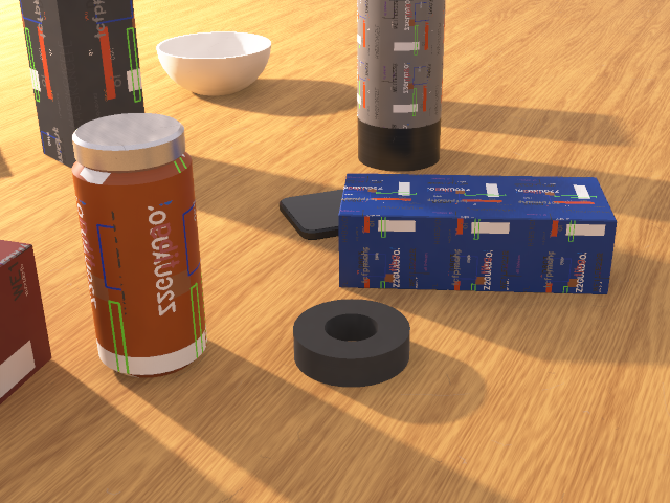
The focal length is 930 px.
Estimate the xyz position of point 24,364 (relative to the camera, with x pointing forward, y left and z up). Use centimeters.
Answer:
(53.0, 17.7, -6.4)

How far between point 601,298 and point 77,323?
34.2 centimetres

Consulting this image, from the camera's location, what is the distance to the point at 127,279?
1.647ft

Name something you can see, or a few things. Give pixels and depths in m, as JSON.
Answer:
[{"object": "box", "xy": [475, 234], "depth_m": 0.607}, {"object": "bowl", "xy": [215, 69], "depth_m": 1.004}, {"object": "jar", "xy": [140, 242], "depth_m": 0.493}]

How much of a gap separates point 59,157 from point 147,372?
1.295ft

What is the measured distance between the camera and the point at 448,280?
0.62 m

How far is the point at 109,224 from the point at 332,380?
0.15 m

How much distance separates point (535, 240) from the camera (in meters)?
0.60

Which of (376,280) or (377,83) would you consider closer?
(376,280)

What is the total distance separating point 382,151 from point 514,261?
24.5cm

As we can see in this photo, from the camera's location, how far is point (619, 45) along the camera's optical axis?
1.24 m

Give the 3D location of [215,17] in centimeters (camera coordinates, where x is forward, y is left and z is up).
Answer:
(143.7, 18.6, 36.2)

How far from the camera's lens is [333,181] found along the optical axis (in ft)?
2.65

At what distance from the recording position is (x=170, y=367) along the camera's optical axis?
0.53m

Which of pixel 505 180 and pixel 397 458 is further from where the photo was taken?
pixel 505 180

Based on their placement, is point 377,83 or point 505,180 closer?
point 505,180

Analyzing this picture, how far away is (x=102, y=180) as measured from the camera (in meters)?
0.48

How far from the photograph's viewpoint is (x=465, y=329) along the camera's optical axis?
58.1 cm
